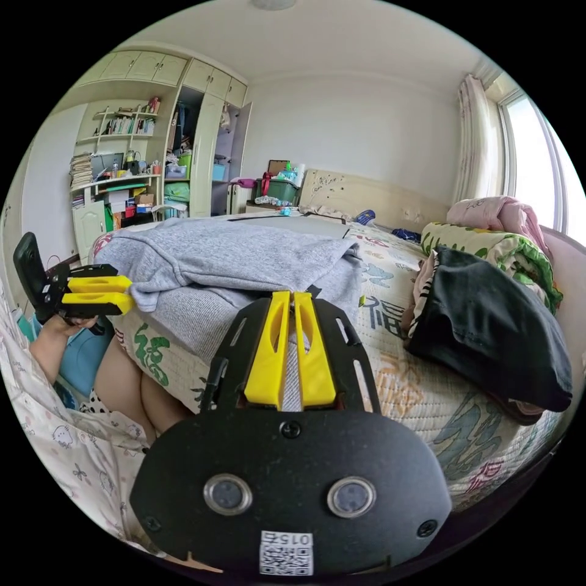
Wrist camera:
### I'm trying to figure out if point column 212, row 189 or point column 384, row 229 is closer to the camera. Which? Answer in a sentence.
Point column 384, row 229 is closer to the camera.

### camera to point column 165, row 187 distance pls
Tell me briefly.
Maybe 2.05 m.

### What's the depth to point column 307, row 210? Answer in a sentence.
That's 2.20 m.

